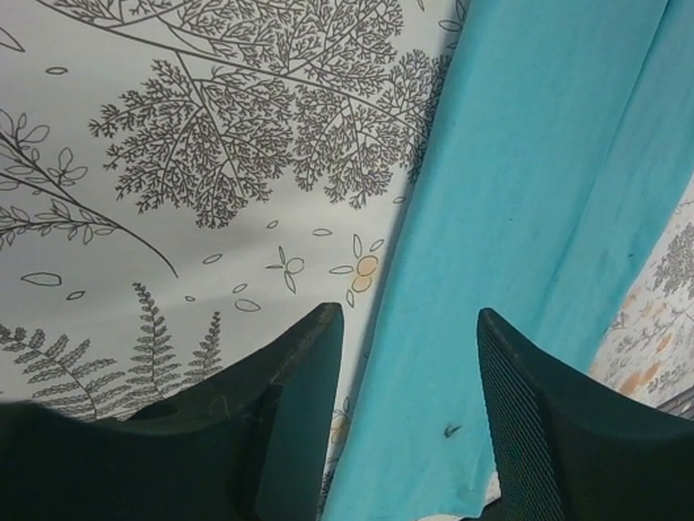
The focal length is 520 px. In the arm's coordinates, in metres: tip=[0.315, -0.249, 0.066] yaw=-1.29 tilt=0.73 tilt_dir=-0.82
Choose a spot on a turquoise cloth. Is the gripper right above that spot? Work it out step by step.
Turquoise cloth: at (606, 44)
Where the gripper would land: (319, 244)
Gap right in the image ≈ 0.138 m
Gap up in the image ≈ 0.053 m
Image right, in the arm's axes = (cos(yaw), sin(yaw)) = (cos(-1.29), sin(-1.29)) = (0.277, -0.961)
Image up, in the arm's axes = (-sin(yaw), cos(yaw)) = (0.961, 0.277)
Move = gap right × image right + gap up × image up = 0.138 × (0.277, -0.961) + 0.053 × (0.961, 0.277) = (0.089, -0.118) m
Goal = tip + move = (0.315, -0.249) + (0.089, -0.118) = (0.404, -0.367) m
Length of the move = √(0.089² + (-0.118)²) = 0.148 m
Lined up (within 0.02 m)? 0.148 ≥ 0.02, so no
